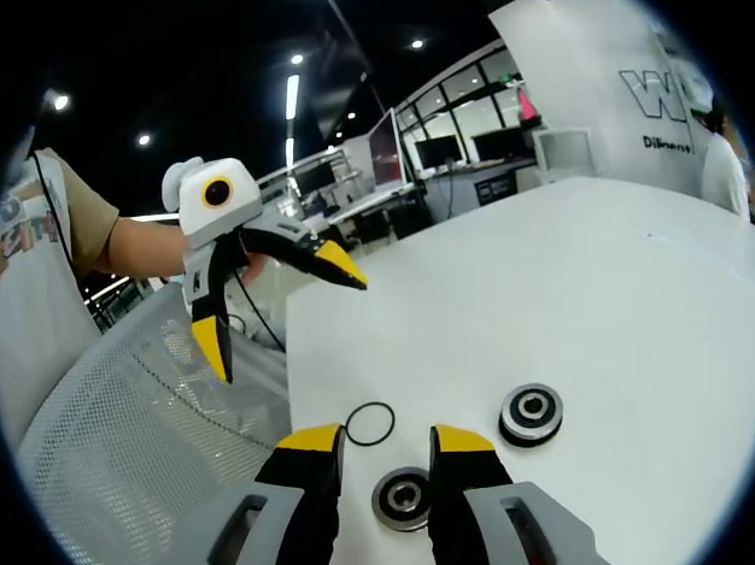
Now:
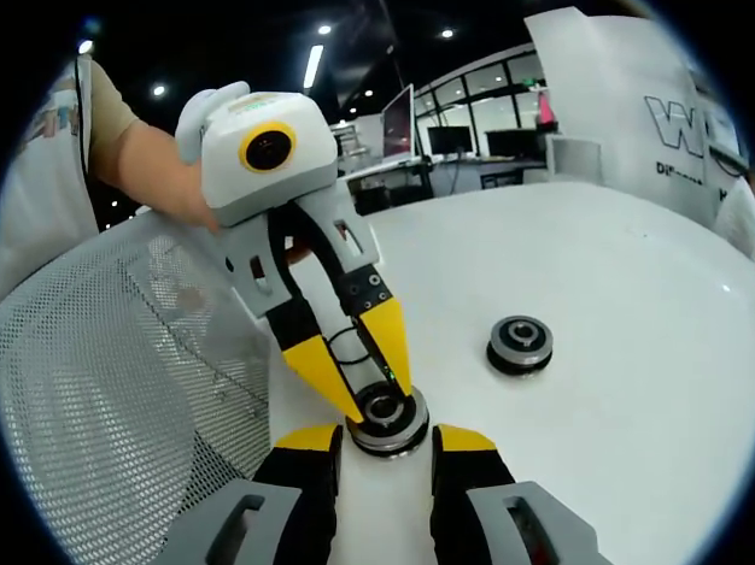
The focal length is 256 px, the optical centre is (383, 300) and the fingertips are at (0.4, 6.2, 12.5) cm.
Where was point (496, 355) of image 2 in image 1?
[507, 431]
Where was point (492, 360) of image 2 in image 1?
[504, 434]
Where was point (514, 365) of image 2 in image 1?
[525, 440]
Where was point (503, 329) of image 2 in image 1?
[513, 405]
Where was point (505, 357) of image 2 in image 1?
[517, 433]
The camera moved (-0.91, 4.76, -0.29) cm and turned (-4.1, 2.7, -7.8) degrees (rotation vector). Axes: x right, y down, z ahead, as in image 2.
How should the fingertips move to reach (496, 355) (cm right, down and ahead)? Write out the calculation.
Match in image 1: (507, 431)
Lens distortion: too large to triangulate
Depth ≈ 14.2 cm
Right of the camera ≈ 6.9 cm
Down from the camera ≈ 3.4 cm
Offset = (right, down, depth) − fingertips = (6.9, 3.4, 14.2) − (0.4, 6.2, 12.5) = (6.5, -2.8, 1.7) cm
Between the fingers? no
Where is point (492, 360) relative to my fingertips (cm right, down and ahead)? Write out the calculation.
Match in image 1: (504, 434)
Lens distortion: too large to triangulate
Depth ≈ 14.7 cm
Right of the camera ≈ 6.9 cm
Down from the camera ≈ 3.8 cm
Offset = (right, down, depth) − fingertips = (6.9, 3.8, 14.7) − (0.4, 6.2, 12.5) = (6.5, -2.4, 2.2) cm
Between the fingers? no
